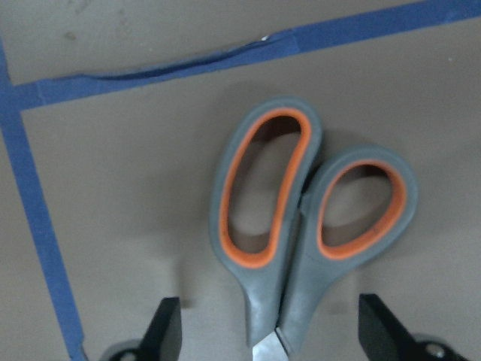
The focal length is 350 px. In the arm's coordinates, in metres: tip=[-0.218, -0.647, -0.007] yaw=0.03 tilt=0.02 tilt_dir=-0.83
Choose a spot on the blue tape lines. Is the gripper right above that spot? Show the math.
Blue tape lines: pixel (42, 225)
Spot straight below the gripper: (267, 307)
Error right in the picture ≈ -0.097 m
Error up in the picture ≈ 0.042 m
Picture right, in the arm's axes = (cos(yaw), sin(yaw)) = (cos(0.03), sin(0.03)) = (1.000, 0.030)
Picture up, in the arm's axes = (-sin(yaw), cos(yaw)) = (-0.030, 1.000)
Move = error right × picture right + error up × picture up = -0.097 × (1.000, 0.030) + 0.042 × (-0.030, 1.000) = (-0.098, 0.039) m
Target = tip + move = (-0.218, -0.647) + (-0.098, 0.039) = (-0.316, -0.608) m
Length of the move = √((-0.098)² + 0.039²) = 0.105 m
Lined up (within 0.02 m)? 0.105 ≥ 0.02, so no
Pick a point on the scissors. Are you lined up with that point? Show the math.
Scissors: pixel (297, 255)
Spot straight below the gripper: (267, 307)
Error right in the picture ≈ 0.011 m
Error up in the picture ≈ 0.030 m
Picture right, in the arm's axes = (cos(yaw), sin(yaw)) = (cos(0.03), sin(0.03)) = (1.000, 0.030)
Picture up, in the arm's axes = (-sin(yaw), cos(yaw)) = (-0.030, 1.000)
Move = error right × picture right + error up × picture up = 0.011 × (1.000, 0.030) + 0.030 × (-0.030, 1.000) = (0.010, 0.030) m
Target = tip + move = (-0.218, -0.647) + (0.010, 0.030) = (-0.208, -0.617) m
Length of the move = √(0.010² + 0.030²) = 0.032 m
Lined up (within 0.02 m)? 0.032 ≥ 0.02, so no
